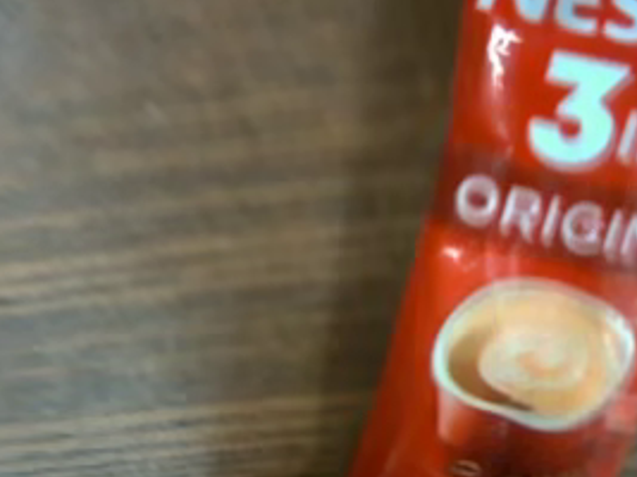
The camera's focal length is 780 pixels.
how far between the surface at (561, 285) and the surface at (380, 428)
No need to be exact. 1 inch.
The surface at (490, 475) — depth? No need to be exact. 3 inches.
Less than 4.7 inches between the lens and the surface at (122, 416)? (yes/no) Yes.
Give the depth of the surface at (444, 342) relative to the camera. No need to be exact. 3 inches.
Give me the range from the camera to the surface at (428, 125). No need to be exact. 3 inches.
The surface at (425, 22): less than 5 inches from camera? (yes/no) Yes.
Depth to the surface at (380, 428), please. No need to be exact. 3 inches.
